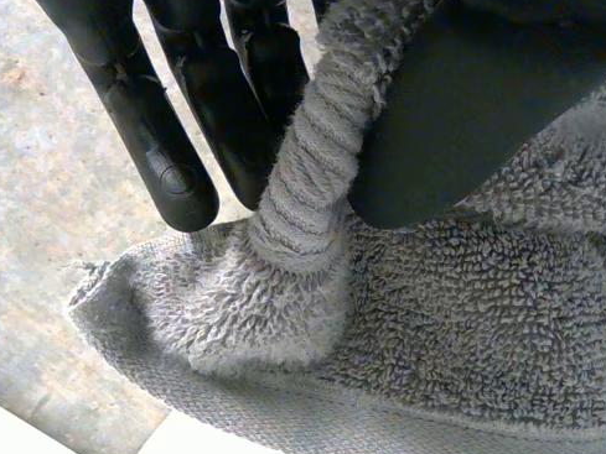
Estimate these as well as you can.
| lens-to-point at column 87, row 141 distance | 59 cm |
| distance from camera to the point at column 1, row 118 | 57 cm |
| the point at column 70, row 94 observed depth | 58 cm |
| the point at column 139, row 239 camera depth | 62 cm |
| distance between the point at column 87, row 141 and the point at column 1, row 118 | 9 cm |
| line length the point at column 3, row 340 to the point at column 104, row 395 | 14 cm |
